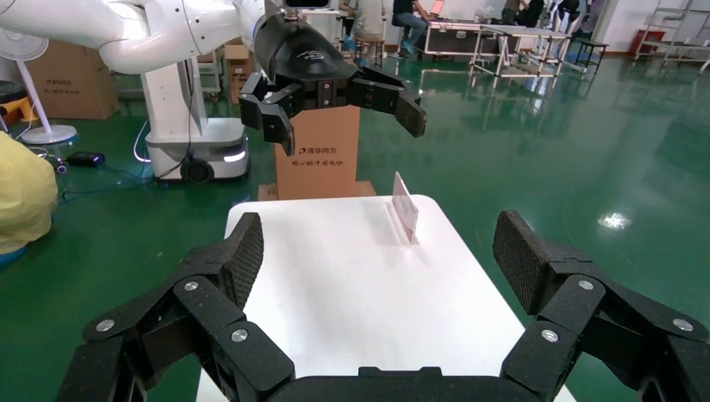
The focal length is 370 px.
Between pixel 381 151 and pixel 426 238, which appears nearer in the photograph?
pixel 426 238

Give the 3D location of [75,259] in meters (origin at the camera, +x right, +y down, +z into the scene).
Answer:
(-1.282, 0.247, 1.646)

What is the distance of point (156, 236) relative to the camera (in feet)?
5.796

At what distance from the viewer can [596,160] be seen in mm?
2566

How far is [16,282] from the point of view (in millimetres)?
1541

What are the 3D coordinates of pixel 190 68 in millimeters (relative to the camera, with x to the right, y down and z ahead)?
(-825, -676, 1794)

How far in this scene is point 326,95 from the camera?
1.062 feet

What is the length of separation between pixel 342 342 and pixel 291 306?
12.5 centimetres

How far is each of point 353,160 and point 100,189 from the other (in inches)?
63.48

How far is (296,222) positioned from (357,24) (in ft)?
14.471

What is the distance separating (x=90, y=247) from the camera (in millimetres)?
1710

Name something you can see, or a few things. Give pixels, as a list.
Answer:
- small clear card stand (403, 207)

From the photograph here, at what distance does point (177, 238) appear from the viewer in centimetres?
175.5

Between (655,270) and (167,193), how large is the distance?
252.3cm

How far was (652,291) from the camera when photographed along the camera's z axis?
1.530 metres

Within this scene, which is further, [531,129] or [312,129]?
[531,129]

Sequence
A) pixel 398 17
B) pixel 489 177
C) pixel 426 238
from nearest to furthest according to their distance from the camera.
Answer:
pixel 426 238
pixel 489 177
pixel 398 17

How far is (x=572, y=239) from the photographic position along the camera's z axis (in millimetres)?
1832
